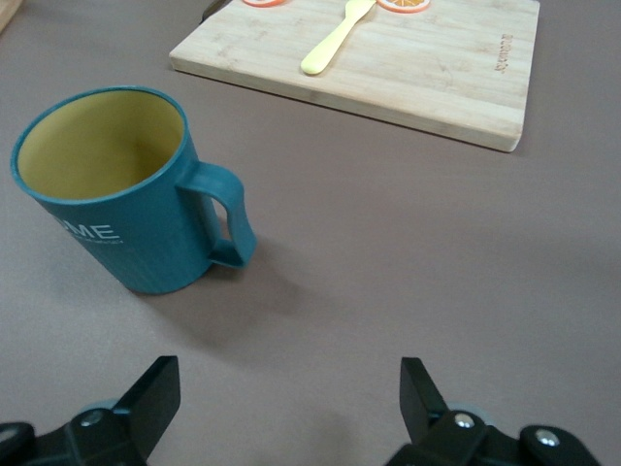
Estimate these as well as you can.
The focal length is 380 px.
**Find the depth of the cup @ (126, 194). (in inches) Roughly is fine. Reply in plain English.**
The estimated depth of the cup @ (126, 194) from the camera is 6 inches.

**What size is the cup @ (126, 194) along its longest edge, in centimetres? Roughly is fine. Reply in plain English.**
The estimate for the length of the cup @ (126, 194) is 13 centimetres.

